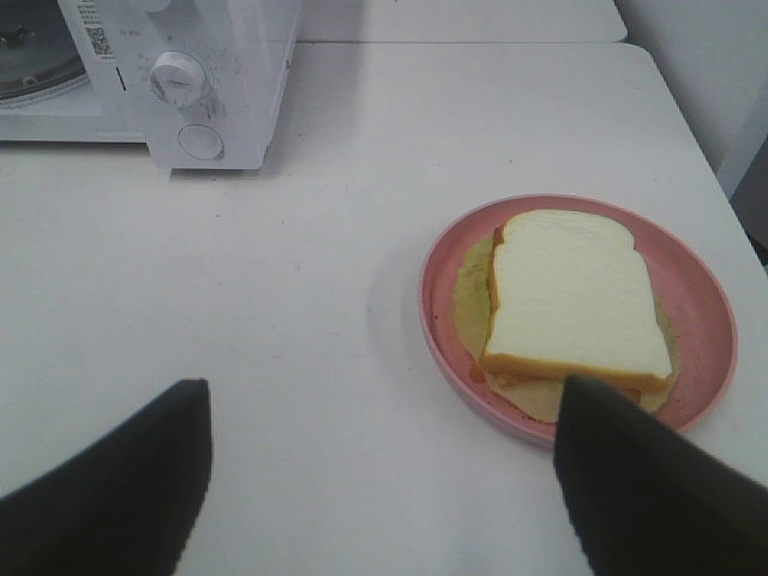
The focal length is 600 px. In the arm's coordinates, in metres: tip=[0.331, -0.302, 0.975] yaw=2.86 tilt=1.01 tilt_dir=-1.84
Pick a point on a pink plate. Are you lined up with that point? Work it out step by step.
Pink plate: pixel (702, 294)
Spot straight below the gripper: below the image
Error right in the image ≈ 0.224 m
Error up in the image ≈ 0.183 m
Image right, in the arm's axes = (cos(yaw), sin(yaw)) = (cos(2.86), sin(2.86)) = (-0.961, 0.278)
Image up, in the arm's axes = (-sin(yaw), cos(yaw)) = (-0.278, -0.961)
Move = error right × image right + error up × image up = 0.224 × (-0.961, 0.278) + 0.183 × (-0.278, -0.961) = (-0.266, -0.114) m
Target = tip + move = (0.331, -0.302) + (-0.266, -0.114) = (0.065, -0.416) m
Length of the move = √((-0.266)² + (-0.114)²) = 0.289 m
Lined up (within 0.02 m)? 0.289 ≥ 0.02, so no
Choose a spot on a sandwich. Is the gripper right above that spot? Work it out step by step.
Sandwich: pixel (579, 301)
Spot straight below the gripper: below the image
Error right in the image ≈ 0.126 m
Error up in the image ≈ 0.160 m
Image right, in the arm's axes = (cos(yaw), sin(yaw)) = (cos(2.86), sin(2.86)) = (-0.961, 0.278)
Image up, in the arm's axes = (-sin(yaw), cos(yaw)) = (-0.278, -0.961)
Move = error right × image right + error up × image up = 0.126 × (-0.961, 0.278) + 0.160 × (-0.278, -0.961) = (-0.166, -0.119) m
Target = tip + move = (0.331, -0.302) + (-0.166, -0.119) = (0.165, -0.421) m
Length of the move = √((-0.166)² + (-0.119)²) = 0.204 m
Lined up (within 0.02 m)? 0.204 ≥ 0.02, so no
